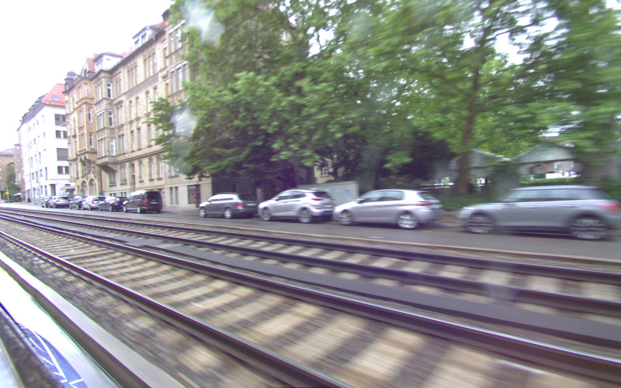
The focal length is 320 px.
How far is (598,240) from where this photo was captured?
317 inches

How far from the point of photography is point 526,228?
9.27m

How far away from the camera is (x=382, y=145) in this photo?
21055 mm

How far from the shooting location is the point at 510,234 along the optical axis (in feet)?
30.5

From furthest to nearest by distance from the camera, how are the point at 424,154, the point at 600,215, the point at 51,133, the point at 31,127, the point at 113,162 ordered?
the point at 31,127 → the point at 51,133 → the point at 113,162 → the point at 424,154 → the point at 600,215

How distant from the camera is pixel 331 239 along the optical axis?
28.5 feet

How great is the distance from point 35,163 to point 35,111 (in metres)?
11.8

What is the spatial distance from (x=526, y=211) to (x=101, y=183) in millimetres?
52035

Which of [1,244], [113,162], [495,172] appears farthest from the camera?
[113,162]

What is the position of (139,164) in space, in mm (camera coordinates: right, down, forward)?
(-19259, -3207, 37351)

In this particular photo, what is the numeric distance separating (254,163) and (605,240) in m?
16.4

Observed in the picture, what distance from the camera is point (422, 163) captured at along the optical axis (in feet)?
60.5

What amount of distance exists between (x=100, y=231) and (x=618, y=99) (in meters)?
18.1

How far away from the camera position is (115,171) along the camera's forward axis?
4171 centimetres

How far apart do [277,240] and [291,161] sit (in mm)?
9117

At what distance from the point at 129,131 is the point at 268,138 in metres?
25.9

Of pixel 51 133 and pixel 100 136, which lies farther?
pixel 51 133

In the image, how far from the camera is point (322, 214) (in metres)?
14.4

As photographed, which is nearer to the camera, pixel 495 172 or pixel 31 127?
pixel 495 172

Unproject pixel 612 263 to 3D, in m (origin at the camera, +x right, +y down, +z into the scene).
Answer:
(4.93, 1.10, 5.18)

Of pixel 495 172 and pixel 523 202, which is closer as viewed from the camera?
pixel 523 202

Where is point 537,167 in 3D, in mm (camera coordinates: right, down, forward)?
(13155, -1408, 18313)

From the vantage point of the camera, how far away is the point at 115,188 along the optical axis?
138 ft
